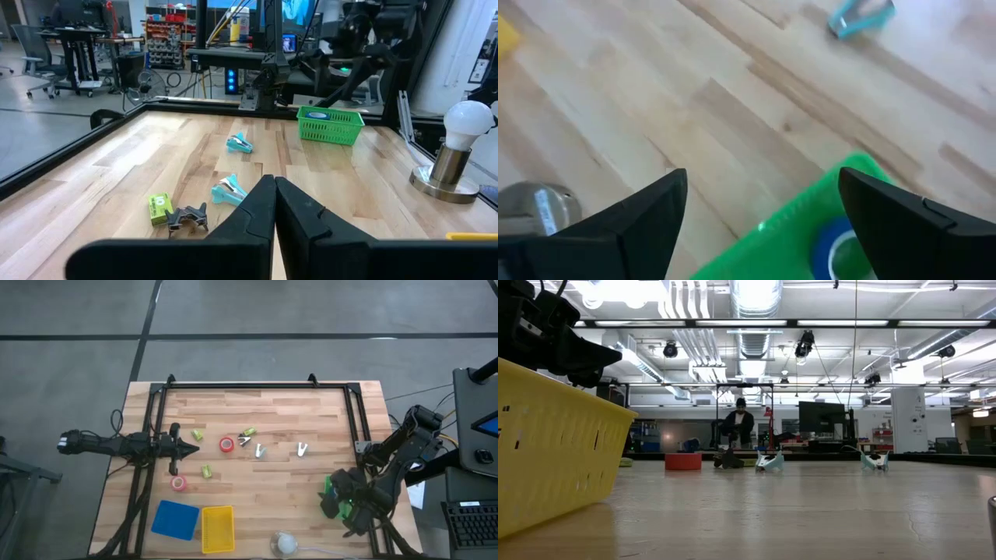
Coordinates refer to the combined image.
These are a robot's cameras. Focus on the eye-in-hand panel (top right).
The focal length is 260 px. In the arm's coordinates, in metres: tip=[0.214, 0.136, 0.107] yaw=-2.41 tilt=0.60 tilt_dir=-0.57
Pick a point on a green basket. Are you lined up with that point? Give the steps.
Green basket: at (794, 226)
Going straight down, the gripper lands at: (782, 189)
Gap right in the picture: about 0.009 m
Gap up in the picture: about -0.031 m
Picture right, in the arm's axes = (cos(yaw), sin(yaw)) = (cos(-2.41), sin(-2.41)) = (-0.744, -0.668)
Picture up, in the arm's axes = (-sin(yaw), cos(yaw)) = (0.668, -0.744)
Move = gap right * picture right + gap up * picture up = 0.009 * (-0.744, -0.668) + (-0.031) * (0.668, -0.744) = (-0.027, 0.017) m
New position = tip + move = (0.214, 0.136) + (-0.027, 0.017) = (0.187, 0.153) m
Length of the move = sqrt((-0.027)^2 + 0.017^2) = 0.032 m
Lined up (within 0.02 m)? 0.032 >= 0.02, so no
